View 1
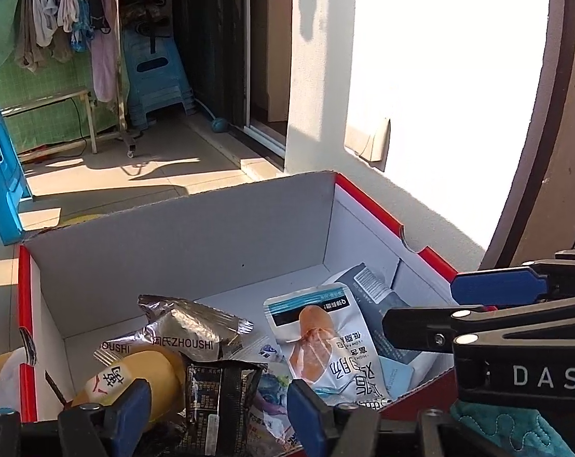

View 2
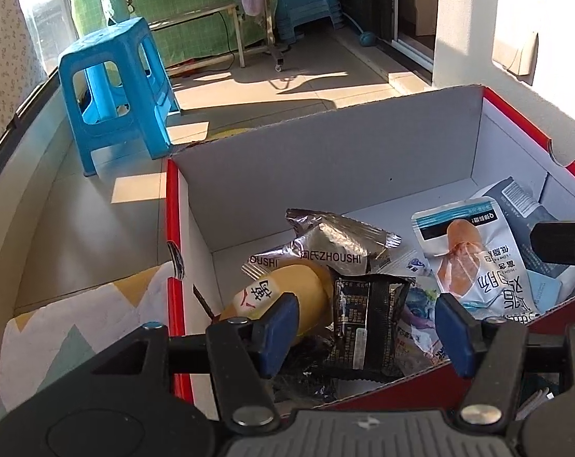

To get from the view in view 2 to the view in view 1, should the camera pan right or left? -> right
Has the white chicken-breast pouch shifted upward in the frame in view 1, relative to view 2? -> no
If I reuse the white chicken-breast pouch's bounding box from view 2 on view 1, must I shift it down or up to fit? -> down
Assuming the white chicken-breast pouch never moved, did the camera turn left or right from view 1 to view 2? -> left
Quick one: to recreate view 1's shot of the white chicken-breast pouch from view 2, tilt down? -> no
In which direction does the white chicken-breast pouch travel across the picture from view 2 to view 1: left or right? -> left
